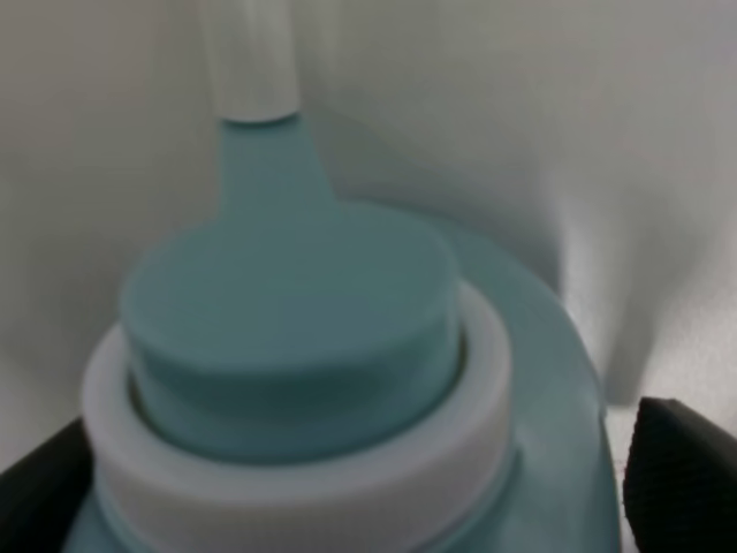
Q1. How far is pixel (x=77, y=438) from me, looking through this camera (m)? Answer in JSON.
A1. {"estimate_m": 0.101}

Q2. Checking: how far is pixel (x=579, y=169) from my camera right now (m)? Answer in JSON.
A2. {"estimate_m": 0.103}

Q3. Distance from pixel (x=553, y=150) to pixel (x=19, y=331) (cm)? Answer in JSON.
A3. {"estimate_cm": 10.3}

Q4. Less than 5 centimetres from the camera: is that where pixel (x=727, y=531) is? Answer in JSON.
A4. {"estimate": false}

